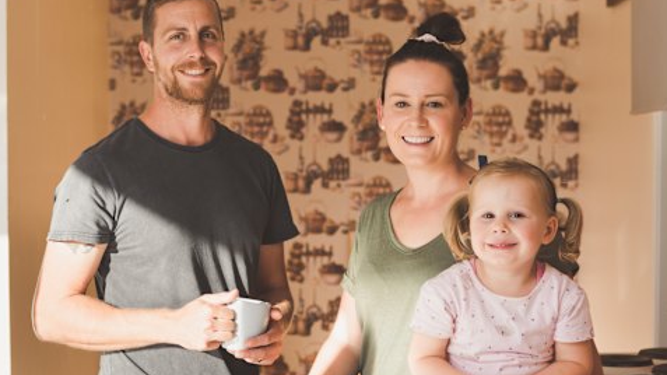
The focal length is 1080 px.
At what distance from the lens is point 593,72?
15.5 feet

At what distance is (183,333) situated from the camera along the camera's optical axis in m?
1.85

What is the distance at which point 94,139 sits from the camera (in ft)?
13.9

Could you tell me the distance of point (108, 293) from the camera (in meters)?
2.06

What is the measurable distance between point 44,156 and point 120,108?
1515 mm

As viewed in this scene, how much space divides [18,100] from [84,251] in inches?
42.8

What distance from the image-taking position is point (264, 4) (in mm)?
4748

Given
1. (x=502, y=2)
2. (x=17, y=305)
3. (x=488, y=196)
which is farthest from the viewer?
(x=502, y=2)

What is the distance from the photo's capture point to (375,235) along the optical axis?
1.91 m

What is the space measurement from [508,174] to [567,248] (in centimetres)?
18

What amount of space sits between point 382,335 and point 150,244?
482 mm

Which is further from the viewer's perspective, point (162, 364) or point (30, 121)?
point (30, 121)

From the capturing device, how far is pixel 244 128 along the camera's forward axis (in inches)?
187

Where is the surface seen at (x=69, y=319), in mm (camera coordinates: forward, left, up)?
(1975, 484, -242)

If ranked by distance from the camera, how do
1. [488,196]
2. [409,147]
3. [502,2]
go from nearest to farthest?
1. [488,196]
2. [409,147]
3. [502,2]

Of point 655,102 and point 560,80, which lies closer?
point 655,102

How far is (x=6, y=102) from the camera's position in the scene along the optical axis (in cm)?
282

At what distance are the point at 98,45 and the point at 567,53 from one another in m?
2.01

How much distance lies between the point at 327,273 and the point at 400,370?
2.98m

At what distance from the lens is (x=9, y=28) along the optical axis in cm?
283

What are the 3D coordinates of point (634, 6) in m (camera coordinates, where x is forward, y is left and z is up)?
(3.21, -0.89, 0.53)

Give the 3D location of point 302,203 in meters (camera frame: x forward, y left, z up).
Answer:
(4.77, 0.14, -0.07)

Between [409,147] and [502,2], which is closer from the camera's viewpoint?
[409,147]
